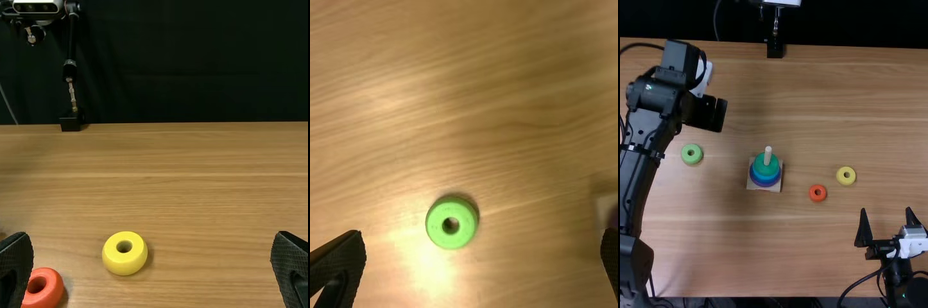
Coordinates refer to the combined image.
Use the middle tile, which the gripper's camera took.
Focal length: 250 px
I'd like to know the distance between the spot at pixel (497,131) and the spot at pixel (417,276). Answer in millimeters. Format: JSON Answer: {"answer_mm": 179}
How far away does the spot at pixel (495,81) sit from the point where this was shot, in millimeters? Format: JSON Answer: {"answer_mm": 264}
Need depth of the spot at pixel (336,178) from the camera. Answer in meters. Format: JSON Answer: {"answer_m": 0.276}
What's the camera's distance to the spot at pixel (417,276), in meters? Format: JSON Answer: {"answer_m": 0.275}
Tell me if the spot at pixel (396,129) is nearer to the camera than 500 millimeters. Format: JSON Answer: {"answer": true}
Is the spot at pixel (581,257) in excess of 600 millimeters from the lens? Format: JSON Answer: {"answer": false}
